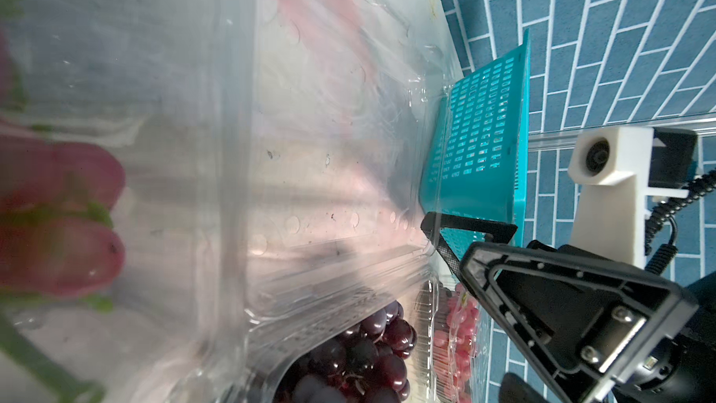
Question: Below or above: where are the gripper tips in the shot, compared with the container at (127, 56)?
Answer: below

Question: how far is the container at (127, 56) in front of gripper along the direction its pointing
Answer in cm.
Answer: roughly 4.6 cm

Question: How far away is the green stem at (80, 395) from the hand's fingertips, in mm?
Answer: roughly 96 mm

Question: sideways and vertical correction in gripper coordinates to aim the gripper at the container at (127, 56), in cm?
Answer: left 8.5 cm, then up 9.6 cm

